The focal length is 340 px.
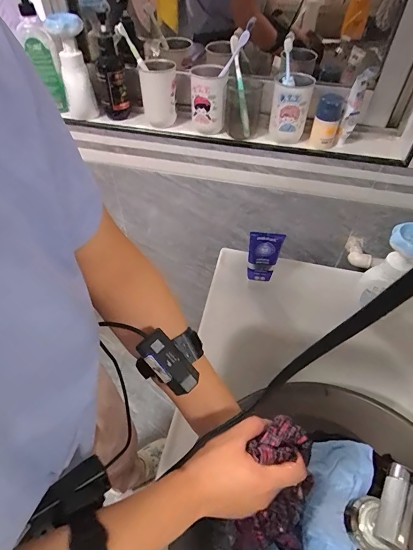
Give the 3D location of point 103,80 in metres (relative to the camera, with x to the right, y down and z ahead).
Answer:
(-0.218, -0.414, 0.731)

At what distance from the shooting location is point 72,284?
1.021 ft

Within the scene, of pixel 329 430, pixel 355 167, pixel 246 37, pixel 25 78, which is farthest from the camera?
pixel 355 167

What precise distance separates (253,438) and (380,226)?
2.181 ft

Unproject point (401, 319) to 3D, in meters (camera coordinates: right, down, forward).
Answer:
(0.381, 0.087, 0.672)

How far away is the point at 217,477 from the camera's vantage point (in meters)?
0.33

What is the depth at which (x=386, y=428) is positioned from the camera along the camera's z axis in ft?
1.66

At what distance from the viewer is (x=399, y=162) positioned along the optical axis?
721 mm

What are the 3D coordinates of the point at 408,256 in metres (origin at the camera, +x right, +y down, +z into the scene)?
(0.325, -0.030, 0.554)

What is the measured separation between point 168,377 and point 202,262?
705mm

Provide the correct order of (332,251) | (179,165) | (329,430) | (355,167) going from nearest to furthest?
(329,430) < (355,167) < (179,165) < (332,251)

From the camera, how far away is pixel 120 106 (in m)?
0.76

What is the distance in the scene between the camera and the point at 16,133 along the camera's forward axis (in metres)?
0.22

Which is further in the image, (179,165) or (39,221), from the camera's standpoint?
(179,165)

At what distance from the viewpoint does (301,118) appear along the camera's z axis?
2.257 ft

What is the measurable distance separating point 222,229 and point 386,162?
408 millimetres

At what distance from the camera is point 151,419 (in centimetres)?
134.1

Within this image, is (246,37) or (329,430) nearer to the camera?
(329,430)

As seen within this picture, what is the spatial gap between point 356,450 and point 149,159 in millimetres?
708

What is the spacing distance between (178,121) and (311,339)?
1.834 ft

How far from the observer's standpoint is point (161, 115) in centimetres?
76.0

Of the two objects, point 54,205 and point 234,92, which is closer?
point 54,205

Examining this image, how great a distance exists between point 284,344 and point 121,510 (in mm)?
434
